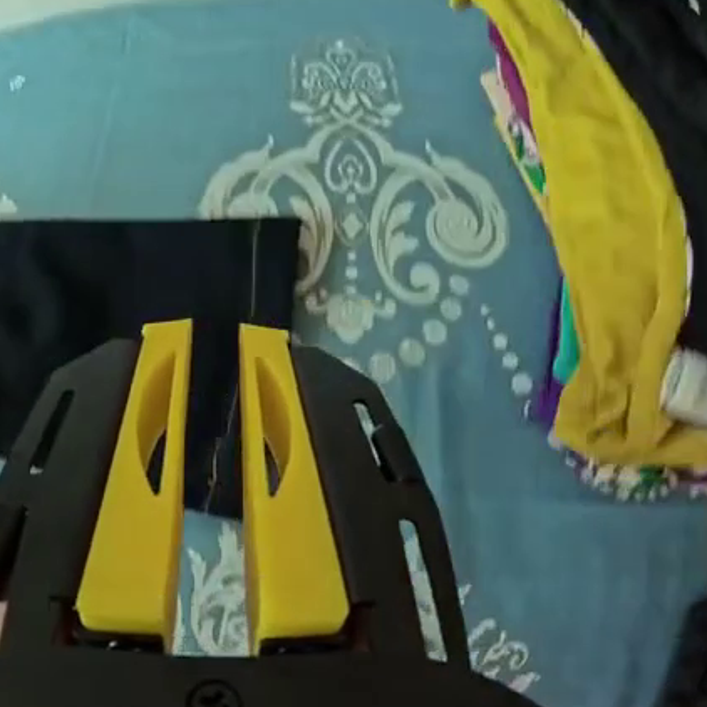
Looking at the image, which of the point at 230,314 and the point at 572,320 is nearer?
the point at 572,320

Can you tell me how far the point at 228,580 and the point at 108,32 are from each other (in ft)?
1.98

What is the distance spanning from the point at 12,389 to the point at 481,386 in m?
0.37

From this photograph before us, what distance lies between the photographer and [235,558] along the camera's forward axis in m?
0.29

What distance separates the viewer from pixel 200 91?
1.336ft

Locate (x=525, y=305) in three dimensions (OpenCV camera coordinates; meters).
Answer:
(0.133, -0.035, 0.355)

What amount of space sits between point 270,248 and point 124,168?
17.3cm

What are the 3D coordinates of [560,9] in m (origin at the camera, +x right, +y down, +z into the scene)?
(0.148, -0.211, 0.245)

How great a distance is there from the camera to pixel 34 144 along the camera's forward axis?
1.266 feet

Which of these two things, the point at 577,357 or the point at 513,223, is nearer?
the point at 577,357

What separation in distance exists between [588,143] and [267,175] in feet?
0.85

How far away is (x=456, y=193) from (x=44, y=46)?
0.54 meters

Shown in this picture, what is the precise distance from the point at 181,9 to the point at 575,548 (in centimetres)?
66.3

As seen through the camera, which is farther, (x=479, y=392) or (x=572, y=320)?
(x=479, y=392)

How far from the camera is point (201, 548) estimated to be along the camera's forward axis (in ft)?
0.95

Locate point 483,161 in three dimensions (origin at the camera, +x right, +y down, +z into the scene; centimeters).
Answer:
(12.0, -16.4, 39.4)

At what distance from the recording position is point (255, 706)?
0.147 ft

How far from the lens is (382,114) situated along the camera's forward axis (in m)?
0.41

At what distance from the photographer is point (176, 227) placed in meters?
0.36

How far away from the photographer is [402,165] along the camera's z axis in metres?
0.39

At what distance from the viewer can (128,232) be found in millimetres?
358
